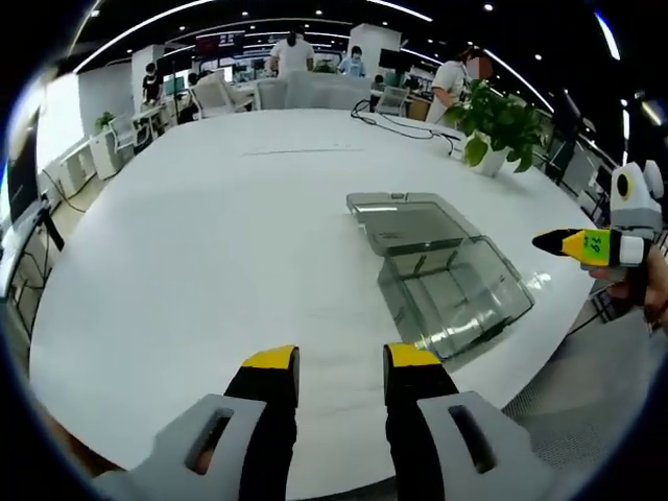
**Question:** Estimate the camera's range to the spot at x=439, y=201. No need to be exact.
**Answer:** About 32 cm.

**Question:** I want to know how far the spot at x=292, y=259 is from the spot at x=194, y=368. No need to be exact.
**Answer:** Estimated: 16 cm.

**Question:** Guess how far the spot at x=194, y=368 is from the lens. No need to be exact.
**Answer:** Approximately 14 cm.

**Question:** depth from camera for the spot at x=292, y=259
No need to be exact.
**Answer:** The depth is 25 cm.

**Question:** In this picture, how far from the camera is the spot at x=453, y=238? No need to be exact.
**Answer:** Roughly 24 cm from the viewpoint.

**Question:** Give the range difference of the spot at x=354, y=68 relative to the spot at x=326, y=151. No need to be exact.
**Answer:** 228 cm, approximately.

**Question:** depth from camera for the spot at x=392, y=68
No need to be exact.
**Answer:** Depth: 279 cm.

